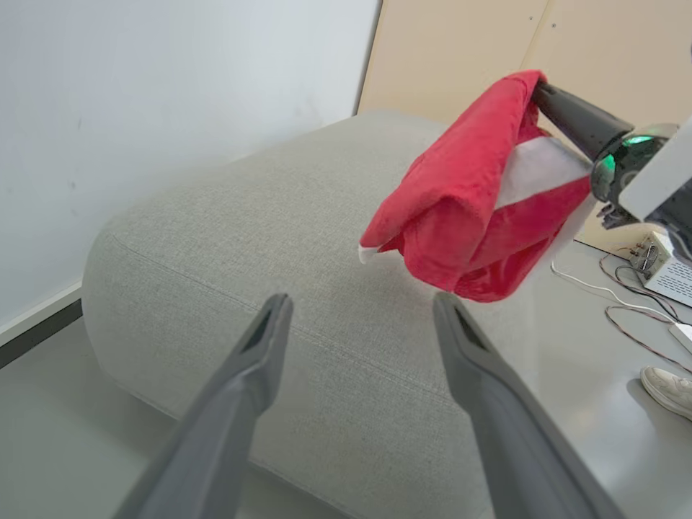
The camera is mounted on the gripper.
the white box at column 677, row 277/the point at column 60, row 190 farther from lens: the white box at column 677, row 277
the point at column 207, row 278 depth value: 374 mm
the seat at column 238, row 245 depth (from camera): 400 mm
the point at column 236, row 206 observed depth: 450 mm
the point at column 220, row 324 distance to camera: 361 mm
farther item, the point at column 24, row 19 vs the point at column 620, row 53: the point at column 620, row 53
